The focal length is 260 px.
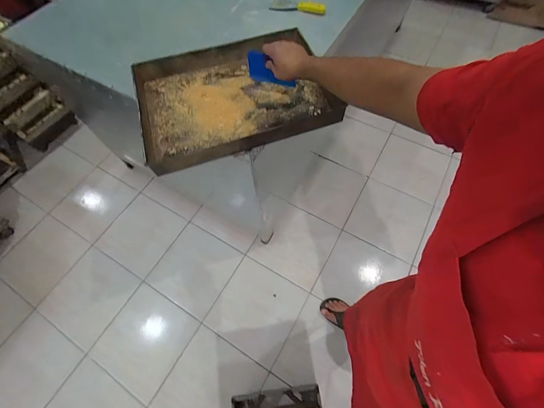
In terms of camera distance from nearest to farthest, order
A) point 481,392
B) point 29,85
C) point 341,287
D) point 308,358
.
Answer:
point 481,392 → point 308,358 → point 341,287 → point 29,85

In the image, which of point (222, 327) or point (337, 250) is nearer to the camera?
point (222, 327)

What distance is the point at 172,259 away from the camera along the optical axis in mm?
1374

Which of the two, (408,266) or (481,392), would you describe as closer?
(481,392)

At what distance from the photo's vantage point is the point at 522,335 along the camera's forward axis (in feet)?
0.626

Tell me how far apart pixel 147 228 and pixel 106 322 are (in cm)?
51.9

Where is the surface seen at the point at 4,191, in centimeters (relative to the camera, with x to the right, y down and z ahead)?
(-157.3, -7.5, 150.8)

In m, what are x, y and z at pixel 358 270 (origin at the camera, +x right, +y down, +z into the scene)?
(0.452, 0.346, 1.345)

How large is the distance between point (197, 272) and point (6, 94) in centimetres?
149.5

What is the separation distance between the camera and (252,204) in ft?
4.569

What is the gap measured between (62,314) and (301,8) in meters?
1.663

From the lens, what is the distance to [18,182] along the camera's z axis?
1537mm

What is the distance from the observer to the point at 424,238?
4.468 ft

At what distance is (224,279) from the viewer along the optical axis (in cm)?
137.6

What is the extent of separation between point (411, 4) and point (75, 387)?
292.7 cm

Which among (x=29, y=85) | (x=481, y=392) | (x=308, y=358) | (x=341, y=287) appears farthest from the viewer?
(x=29, y=85)

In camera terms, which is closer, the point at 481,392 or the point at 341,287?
the point at 481,392

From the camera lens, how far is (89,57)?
1313 mm

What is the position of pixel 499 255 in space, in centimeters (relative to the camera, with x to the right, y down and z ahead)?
(19.3, 4.4, 21.8)

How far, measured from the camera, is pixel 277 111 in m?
0.711

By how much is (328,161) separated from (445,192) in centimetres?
65.5

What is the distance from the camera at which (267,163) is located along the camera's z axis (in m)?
1.461

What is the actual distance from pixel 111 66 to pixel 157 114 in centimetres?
99.6
